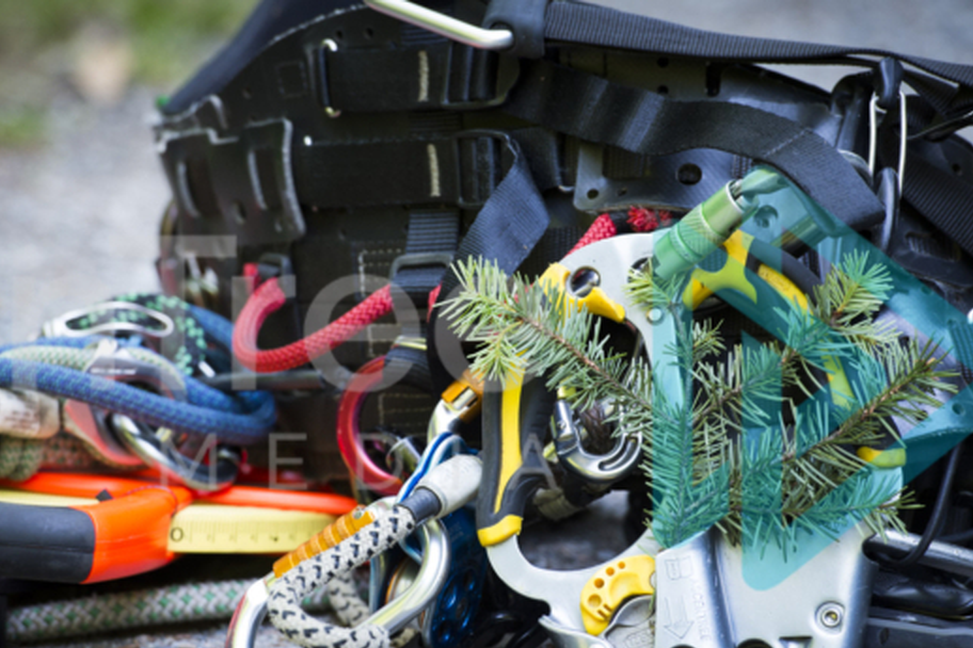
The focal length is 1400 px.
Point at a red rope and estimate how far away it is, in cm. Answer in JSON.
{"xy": [373, 306], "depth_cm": 68.5}
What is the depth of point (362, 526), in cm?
56.4
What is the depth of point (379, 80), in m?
0.693
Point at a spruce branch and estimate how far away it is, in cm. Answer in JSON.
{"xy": [727, 398], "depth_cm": 55.7}
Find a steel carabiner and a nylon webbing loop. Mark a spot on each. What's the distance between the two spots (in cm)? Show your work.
Steel carabiner: pixel (588, 460), depth ~ 56.9 cm
Nylon webbing loop: pixel (689, 132), depth ~ 60.5 cm
Offset across the image ~ 14.7 cm
Depth offset = 60.5 - 56.9 = 3.6 cm
Straight-line distance = sqrt(offset across the image**2 + depth offset**2) = sqrt(14.7**2 + 3.6**2) = 15.1 cm
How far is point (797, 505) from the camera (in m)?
0.550
